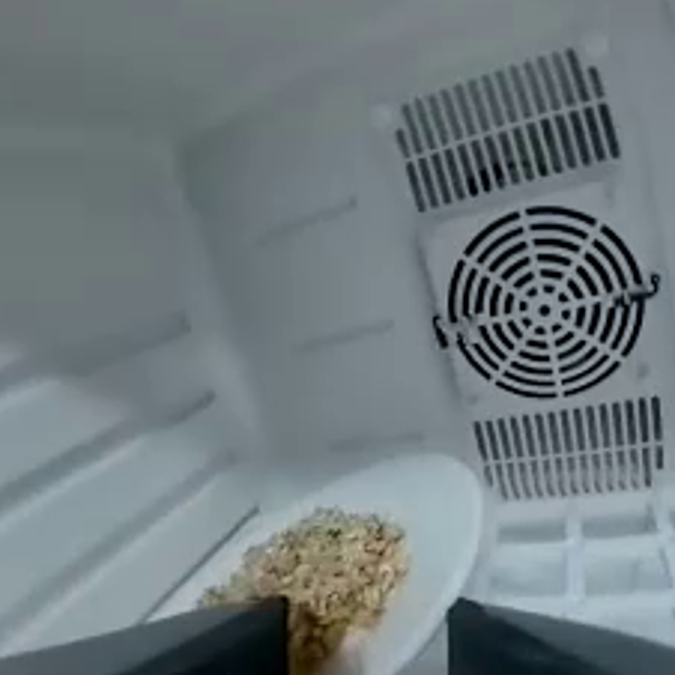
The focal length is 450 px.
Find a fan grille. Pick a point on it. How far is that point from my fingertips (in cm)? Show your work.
Where the fingertips would meet: pixel (341, 593), depth ≈ 10.7 cm
Fan grille: pixel (545, 306), depth ≈ 17.5 cm
Ahead = object depth - fingertip depth = 17.5 - 10.7 = 6.8 cm
Right of the fingertips ≈ 7.9 cm
Down from the fingertips ≈ -8.4 cm
Total distance = √(ahead² + right² + down²) = √(6.8² + 7.9² + (-8.4)²) = 13.4 cm
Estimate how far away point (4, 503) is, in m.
0.135
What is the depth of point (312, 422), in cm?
24.4
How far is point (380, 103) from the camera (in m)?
0.176
